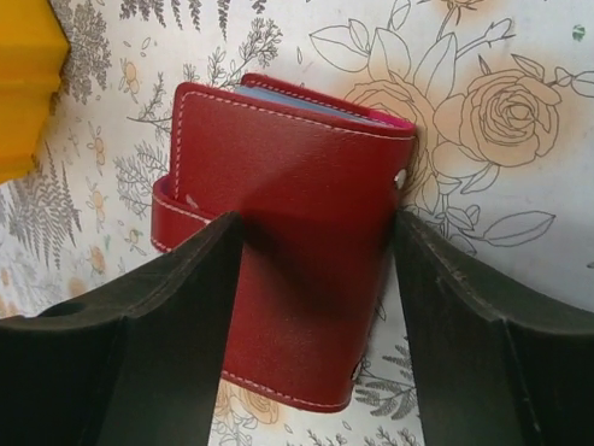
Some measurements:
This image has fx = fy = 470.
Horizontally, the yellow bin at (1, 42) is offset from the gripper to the left.
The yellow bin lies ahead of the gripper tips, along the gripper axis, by 5 in.
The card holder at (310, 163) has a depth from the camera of 5 in.
